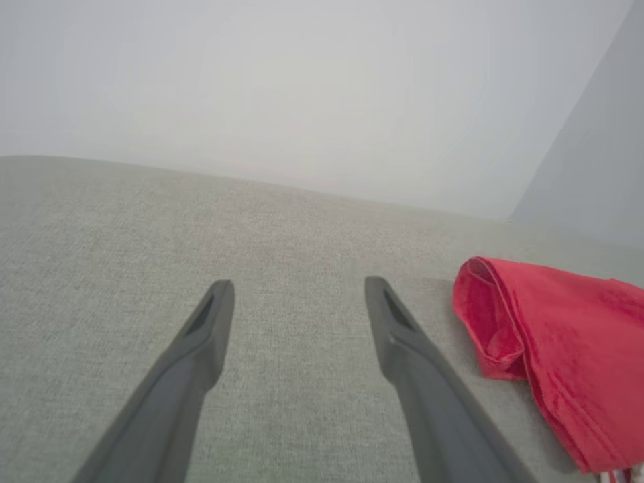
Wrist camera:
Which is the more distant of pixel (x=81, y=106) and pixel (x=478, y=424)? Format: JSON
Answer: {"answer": "pixel (x=81, y=106)"}
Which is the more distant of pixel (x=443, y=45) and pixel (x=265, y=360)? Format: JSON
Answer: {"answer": "pixel (x=443, y=45)"}
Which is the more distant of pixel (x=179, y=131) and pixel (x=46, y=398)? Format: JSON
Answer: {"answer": "pixel (x=179, y=131)"}
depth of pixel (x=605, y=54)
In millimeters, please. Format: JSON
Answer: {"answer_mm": 564}
